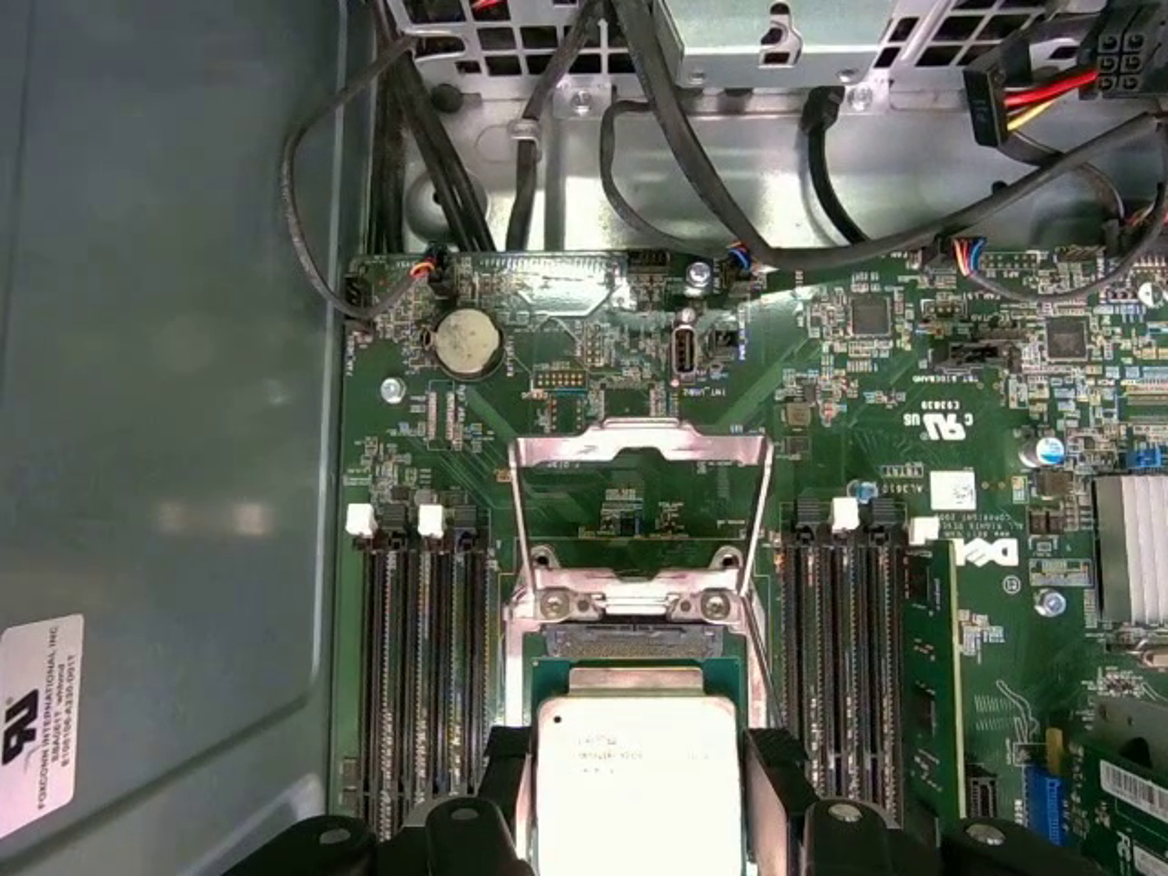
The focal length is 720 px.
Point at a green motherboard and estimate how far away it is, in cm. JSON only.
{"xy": [603, 365], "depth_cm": 22.2}
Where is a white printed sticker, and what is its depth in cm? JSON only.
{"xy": [37, 721], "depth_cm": 10.9}
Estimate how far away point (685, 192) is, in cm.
24.0
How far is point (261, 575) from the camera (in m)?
0.18
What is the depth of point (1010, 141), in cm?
20.2
